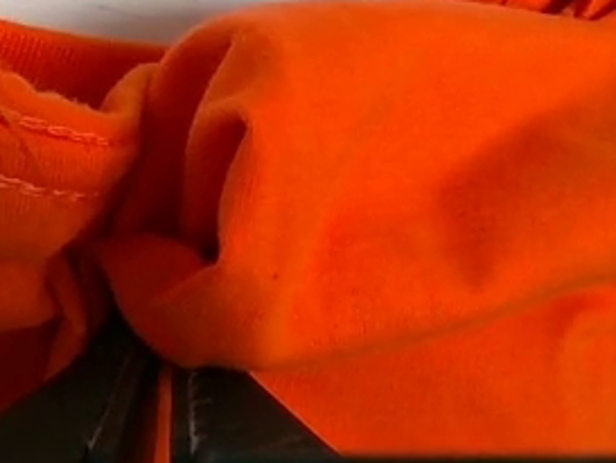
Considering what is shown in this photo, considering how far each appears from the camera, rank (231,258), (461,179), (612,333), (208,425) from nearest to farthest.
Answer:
(208,425)
(231,258)
(461,179)
(612,333)

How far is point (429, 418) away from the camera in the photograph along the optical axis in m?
0.177

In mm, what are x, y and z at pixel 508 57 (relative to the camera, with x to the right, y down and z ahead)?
(35, -31, 164)

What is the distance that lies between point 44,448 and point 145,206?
0.166ft

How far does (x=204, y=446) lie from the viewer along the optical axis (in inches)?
3.30

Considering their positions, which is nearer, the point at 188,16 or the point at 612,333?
the point at 188,16

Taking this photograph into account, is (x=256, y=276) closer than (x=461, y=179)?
Yes

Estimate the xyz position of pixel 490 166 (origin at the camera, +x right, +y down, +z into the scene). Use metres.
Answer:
(0.032, -0.012, 0.165)

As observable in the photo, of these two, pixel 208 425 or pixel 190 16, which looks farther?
pixel 190 16

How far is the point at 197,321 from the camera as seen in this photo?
11.8cm

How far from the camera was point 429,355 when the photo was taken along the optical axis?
0.175m

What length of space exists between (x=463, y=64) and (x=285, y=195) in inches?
1.88

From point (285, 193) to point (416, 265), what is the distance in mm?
37

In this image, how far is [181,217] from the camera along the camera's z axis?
12.6 centimetres

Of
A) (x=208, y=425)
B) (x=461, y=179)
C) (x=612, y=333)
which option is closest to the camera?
(x=208, y=425)

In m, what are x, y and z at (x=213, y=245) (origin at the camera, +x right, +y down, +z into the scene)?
(-0.014, 0.002, 0.125)

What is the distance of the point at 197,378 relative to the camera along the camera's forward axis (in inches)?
4.20

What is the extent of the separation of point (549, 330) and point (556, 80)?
54mm

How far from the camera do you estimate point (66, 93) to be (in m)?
0.124

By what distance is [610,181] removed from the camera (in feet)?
0.565

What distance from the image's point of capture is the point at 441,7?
0.153 m

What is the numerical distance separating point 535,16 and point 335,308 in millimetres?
71
